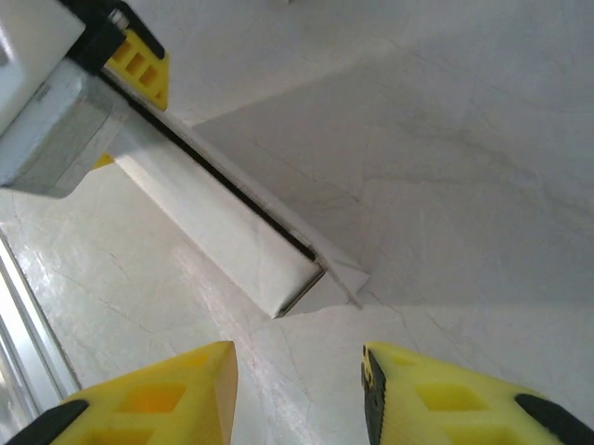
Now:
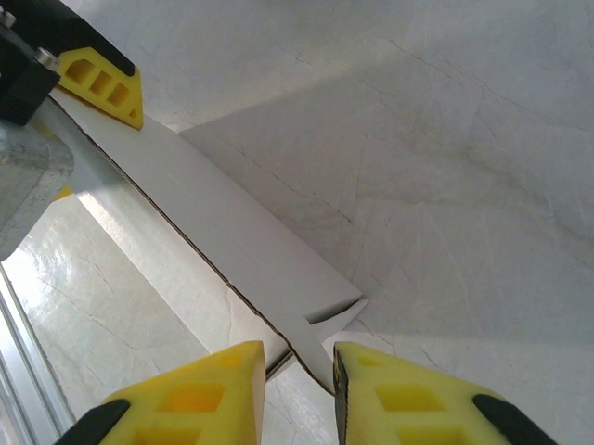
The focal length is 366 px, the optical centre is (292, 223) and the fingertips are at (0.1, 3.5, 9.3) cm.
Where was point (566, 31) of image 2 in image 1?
[545, 29]
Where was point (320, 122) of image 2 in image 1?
[328, 114]
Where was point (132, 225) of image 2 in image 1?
[171, 182]
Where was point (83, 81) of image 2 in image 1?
[121, 60]
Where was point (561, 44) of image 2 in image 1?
[542, 41]
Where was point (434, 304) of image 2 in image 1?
[438, 273]
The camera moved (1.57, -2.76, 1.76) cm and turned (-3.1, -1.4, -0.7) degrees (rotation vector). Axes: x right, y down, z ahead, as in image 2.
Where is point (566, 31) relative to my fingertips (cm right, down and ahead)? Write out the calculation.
Match in image 1: (545, 29)
Lens distortion: small
With the camera's turn undone = (545, 29) rotated by (3.1, 1.4, 0.7) degrees = (569, 2)
Parallax in y = 2 - 31 = -29 px
Pixels from centre = 2 - 223 = -221 px
Depth = (focal length * move down - pixels from centre * move ahead) / parallax = (366 * (-2.76) - (-221) * 1.76) / (-29) = (-1010.16 - (-388.96)) / (-29) = -621.2 / (-29) = 21.4 cm
Right of the camera: about 16.2 cm
Down from the camera: about -11.4 cm
From the fingertips = (right, down, depth) - fingertips = (16.2, -11.4, 21.4) - (0.1, 3.5, 9.3) = (16.1, -14.9, 12.1) cm
Would closing now pinch that exact spot? no
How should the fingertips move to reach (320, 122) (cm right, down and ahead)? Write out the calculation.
Match in image 1: (328, 114)
Lens distortion: small
With the camera's turn undone = (328, 114) rotated by (3.1, 1.4, 0.7) degrees = (339, 92)
Parallax in y = 92 - 122 = -30 px
Pixels from centre = 92 - 223 = -131 px
Depth = (focal length * move down - pixels from centre * move ahead) / parallax = (366 * (-2.76) - (-131) * 1.76) / (-30) = (-1010.16 - (-230.56)) / (-30) = -779.6 / (-30) = 26.0 cm
Right of the camera = (x - centre x) * depth / focal length = (320 - 292) * 26.0 / 366 = 2.0 cm
Down from the camera = (y - centre y) * depth / focal length = (122 - 223) * 26.0 / 366 = -7.2 cm
From the fingertips = (right, down, depth) - fingertips = (2.0, -7.2, 26.0) - (0.1, 3.5, 9.3) = (1.9, -10.7, 16.7) cm
Would closing now pinch that exact spot? no
